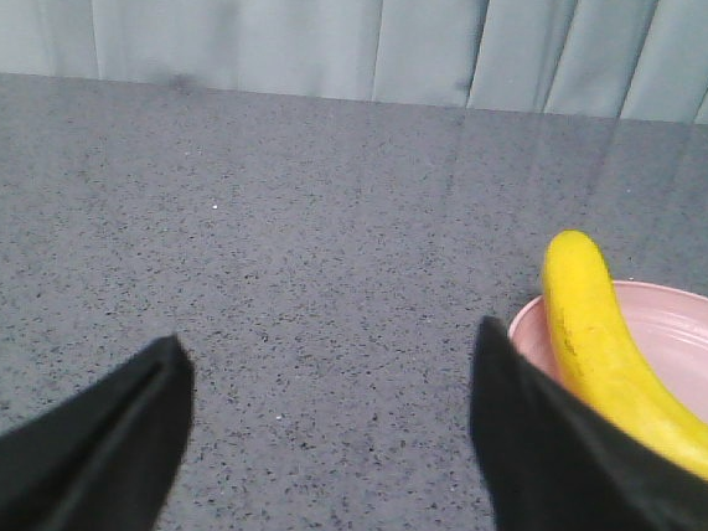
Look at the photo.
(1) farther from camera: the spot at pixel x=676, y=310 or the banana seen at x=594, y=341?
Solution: The spot at pixel x=676, y=310.
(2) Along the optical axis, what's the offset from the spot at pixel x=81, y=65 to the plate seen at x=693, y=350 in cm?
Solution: Roughly -32.1 cm.
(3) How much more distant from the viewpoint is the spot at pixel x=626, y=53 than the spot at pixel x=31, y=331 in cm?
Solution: Roughly 35.8 cm.
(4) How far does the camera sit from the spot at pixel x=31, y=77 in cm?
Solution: Roughly 70.3 cm.
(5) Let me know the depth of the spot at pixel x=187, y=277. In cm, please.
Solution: Roughly 41.1 cm.
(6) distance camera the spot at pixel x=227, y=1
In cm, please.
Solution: Roughly 66.6 cm.
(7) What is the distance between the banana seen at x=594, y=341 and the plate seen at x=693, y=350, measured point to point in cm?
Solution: Roughly 11.1 cm.
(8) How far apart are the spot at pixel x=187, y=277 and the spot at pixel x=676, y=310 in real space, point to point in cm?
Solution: Roughly 31.8 cm.
